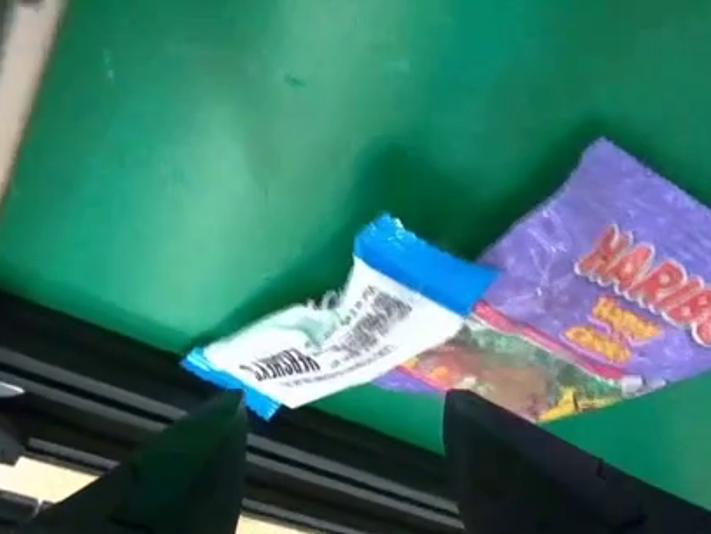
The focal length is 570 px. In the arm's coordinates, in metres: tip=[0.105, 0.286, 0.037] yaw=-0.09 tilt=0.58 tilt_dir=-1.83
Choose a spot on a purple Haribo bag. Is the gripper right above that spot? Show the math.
Purple Haribo bag: at (631, 305)
Where the gripper would land: (359, 313)
Gap right in the image ≈ 0.061 m
Gap up in the image ≈ 0.000 m
Image right, in the arm's axes = (cos(yaw), sin(yaw)) = (cos(-0.09), sin(-0.09)) = (0.996, -0.090)
Image up, in the arm's axes = (-sin(yaw), cos(yaw)) = (0.090, 0.996)
Move = gap right × image right + gap up × image up = 0.061 × (0.996, -0.090) + 0.000 × (0.090, 0.996) = (0.061, -0.005) m
Target = tip + move = (0.105, 0.286) + (0.061, -0.005) = (0.166, 0.281) m
Distance to move = √(0.061² + (-0.005)²) = 0.061 m
Lined up (within 0.02 m)? 0.061 ≥ 0.02, so no
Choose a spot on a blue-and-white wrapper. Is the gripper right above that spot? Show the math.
Blue-and-white wrapper: at (333, 324)
Where the gripper would land: (359, 313)
Gap right in the image ≈ -0.005 m
Gap up in the image ≈ -0.010 m
Image right, in the arm's axes = (cos(yaw), sin(yaw)) = (cos(-0.09), sin(-0.09)) = (0.996, -0.090)
Image up, in the arm's axes = (-sin(yaw), cos(yaw)) = (0.090, 0.996)
Move = gap right × image right + gap up × image up = -0.005 × (0.996, -0.090) + (-0.010) × (0.090, 0.996) = (-0.006, -0.010) m
Target = tip + move = (0.105, 0.286) + (-0.006, -0.010) = (0.099, 0.276) m
Distance to move = √((-0.006)² + (-0.010)²) = 0.012 m
Lined up (within 0.02 m)? 0.012 < 0.02, so yes
